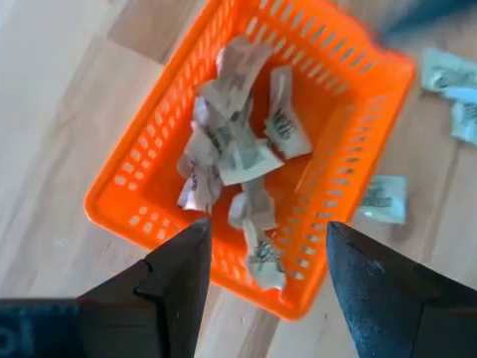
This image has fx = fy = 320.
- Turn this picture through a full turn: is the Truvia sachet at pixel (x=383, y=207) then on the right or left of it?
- right
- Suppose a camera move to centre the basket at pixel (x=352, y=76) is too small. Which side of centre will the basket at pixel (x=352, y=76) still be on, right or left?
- right
